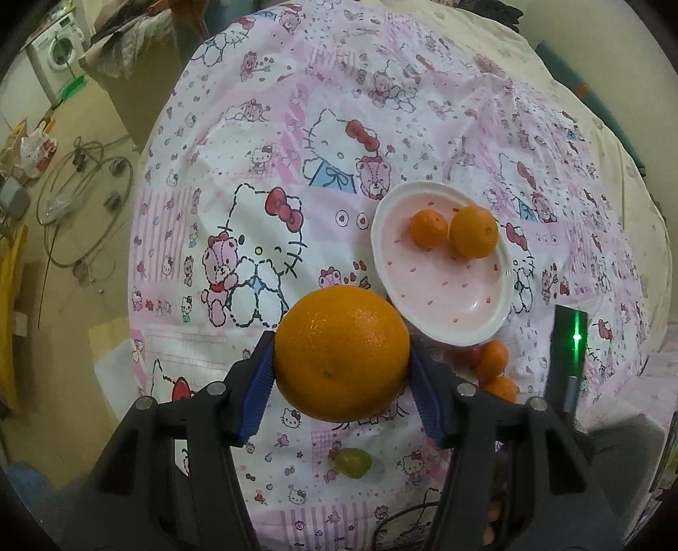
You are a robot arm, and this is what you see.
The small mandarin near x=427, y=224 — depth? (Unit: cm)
26.5 centimeters.
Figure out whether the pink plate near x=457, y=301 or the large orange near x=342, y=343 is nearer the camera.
The large orange.
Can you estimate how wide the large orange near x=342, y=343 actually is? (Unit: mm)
56 millimeters.
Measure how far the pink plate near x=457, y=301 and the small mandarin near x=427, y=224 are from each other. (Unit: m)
0.095 meters.
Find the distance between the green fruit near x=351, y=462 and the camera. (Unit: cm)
17.9 centimeters.
